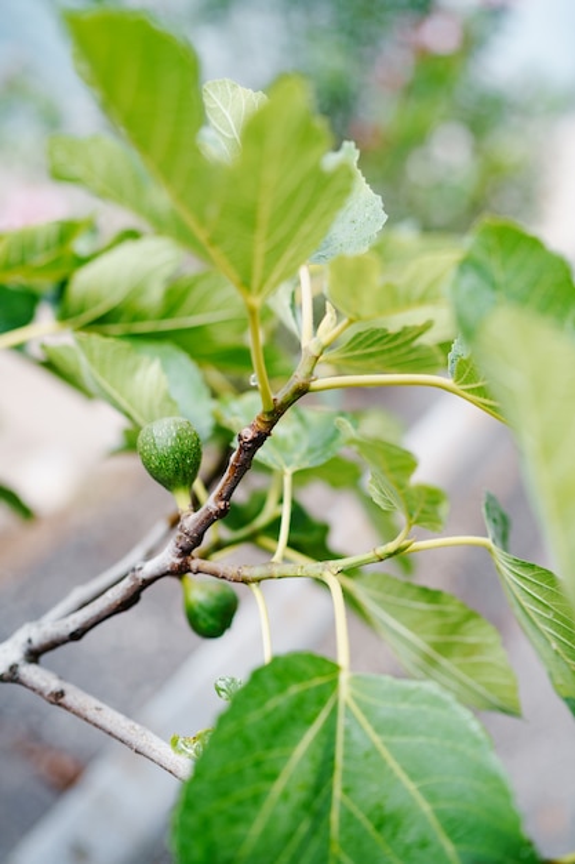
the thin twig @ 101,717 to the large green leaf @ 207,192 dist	20 cm.
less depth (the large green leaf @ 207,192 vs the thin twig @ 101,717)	The large green leaf.
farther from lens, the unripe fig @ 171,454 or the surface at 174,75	The unripe fig @ 171,454.
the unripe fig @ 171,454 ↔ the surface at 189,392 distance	9 cm.
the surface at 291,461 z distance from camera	49 cm.
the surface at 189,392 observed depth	51 cm.
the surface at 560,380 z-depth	29 cm.
